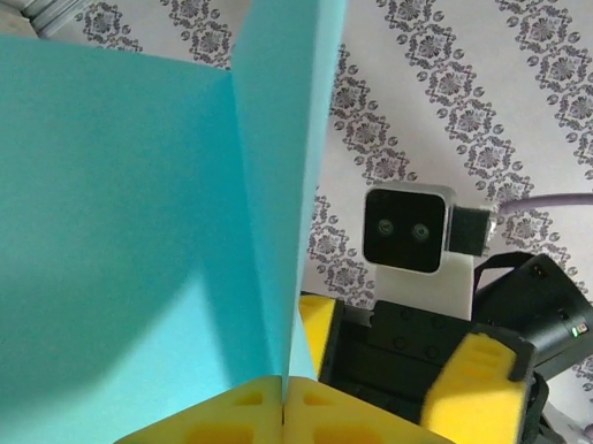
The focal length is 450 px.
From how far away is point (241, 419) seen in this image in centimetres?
7.2

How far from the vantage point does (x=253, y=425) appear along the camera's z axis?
70 mm

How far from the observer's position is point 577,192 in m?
0.652

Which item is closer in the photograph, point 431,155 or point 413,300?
point 413,300

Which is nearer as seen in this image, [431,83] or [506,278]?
[506,278]

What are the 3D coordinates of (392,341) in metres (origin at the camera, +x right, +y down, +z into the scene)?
(0.048, 0.060, 0.226)

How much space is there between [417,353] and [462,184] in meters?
0.504

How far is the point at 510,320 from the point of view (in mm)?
267

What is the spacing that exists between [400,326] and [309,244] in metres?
0.493

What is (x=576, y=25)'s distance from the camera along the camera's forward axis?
62.0 centimetres

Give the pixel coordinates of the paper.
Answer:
(69,208)

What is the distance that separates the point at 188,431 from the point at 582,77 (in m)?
0.728

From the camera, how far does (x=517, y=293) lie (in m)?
0.271

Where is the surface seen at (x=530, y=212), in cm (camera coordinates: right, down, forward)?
(33.9, -1.4, 66.8)

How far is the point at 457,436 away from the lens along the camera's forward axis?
0.142m

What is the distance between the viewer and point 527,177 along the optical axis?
0.659 metres

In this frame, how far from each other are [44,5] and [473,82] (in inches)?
25.69

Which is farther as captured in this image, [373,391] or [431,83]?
[431,83]
